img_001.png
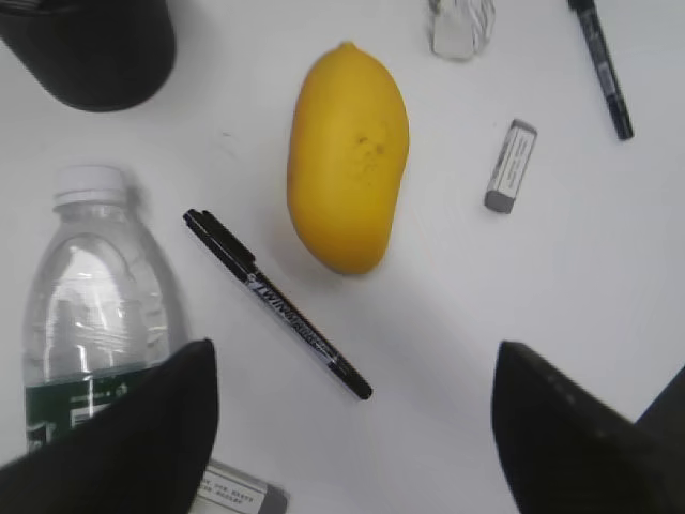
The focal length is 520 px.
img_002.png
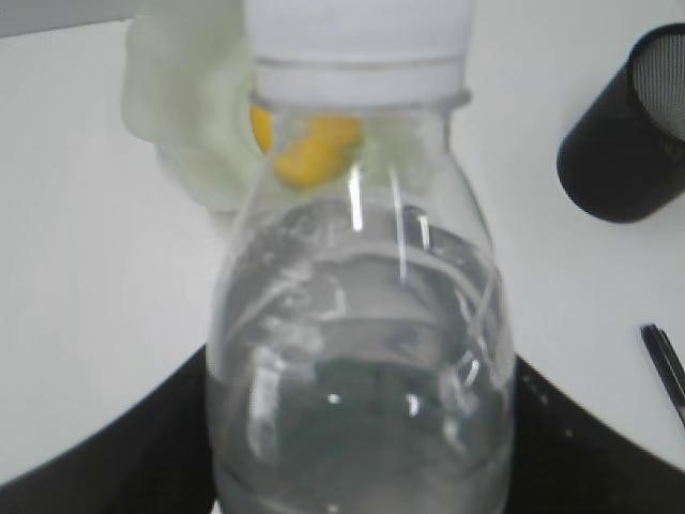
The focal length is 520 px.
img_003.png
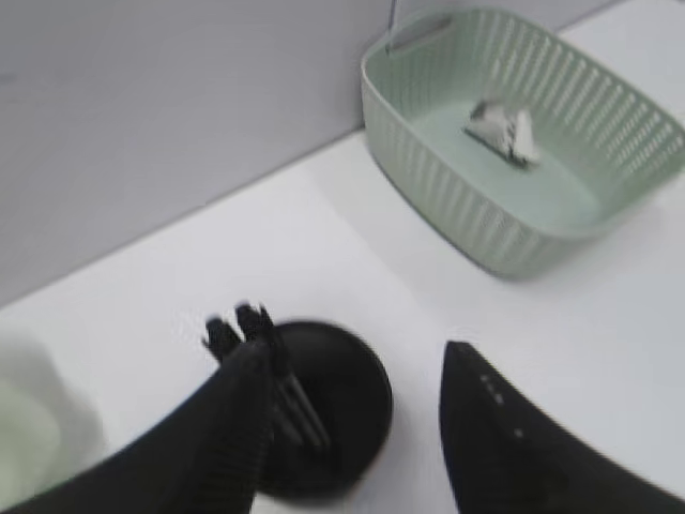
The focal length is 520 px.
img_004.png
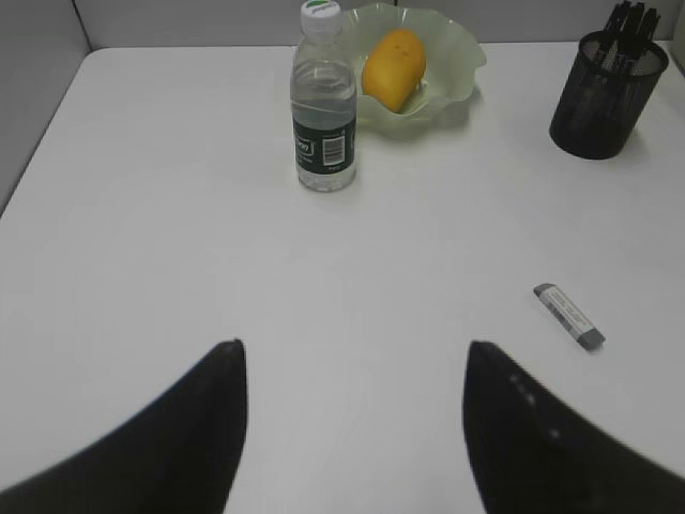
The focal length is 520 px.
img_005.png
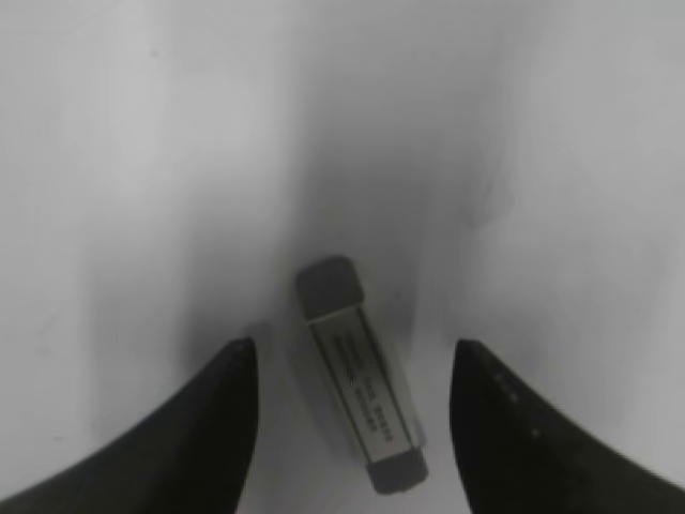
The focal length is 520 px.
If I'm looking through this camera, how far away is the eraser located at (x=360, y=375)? 13.3 cm.
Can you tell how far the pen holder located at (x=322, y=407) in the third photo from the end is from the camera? 24.6 cm.
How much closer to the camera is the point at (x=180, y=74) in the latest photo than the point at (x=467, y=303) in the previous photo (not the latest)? 31.9 cm.
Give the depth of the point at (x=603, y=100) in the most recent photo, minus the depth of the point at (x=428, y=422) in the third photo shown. -20.2 cm.
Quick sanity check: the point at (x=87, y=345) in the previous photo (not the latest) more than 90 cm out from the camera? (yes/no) No.
